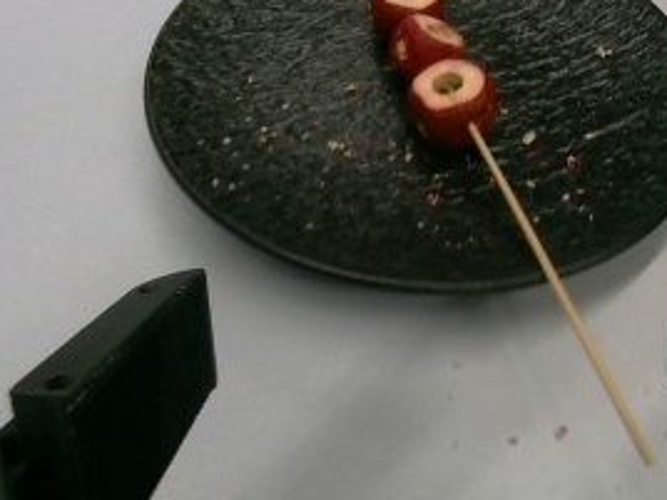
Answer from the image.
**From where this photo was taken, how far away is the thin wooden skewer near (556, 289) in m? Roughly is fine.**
Roughly 0.14m.

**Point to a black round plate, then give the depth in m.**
(270, 138), 0.20m

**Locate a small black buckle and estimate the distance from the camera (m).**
No small black buckle in this image.

